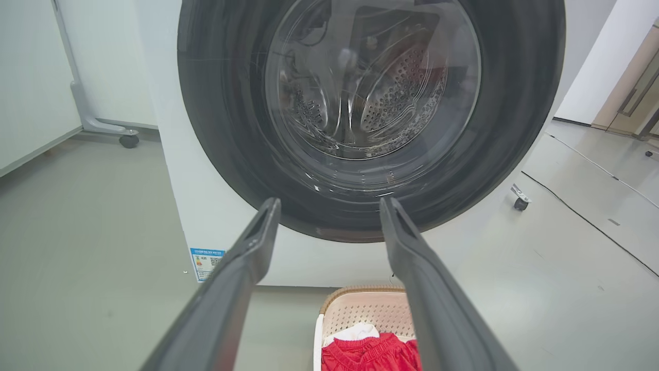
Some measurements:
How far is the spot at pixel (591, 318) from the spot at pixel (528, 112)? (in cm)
That's roughly 72.1 cm.
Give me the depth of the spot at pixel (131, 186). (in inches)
I'd say 31.9 in.
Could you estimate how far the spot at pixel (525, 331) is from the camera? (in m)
Its depth is about 0.602 m.
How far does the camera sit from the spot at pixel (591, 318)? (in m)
0.655 m from the camera.
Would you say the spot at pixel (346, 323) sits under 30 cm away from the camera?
no
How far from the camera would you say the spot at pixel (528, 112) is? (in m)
The spot at pixel (528, 112) sits about 0.327 m away.
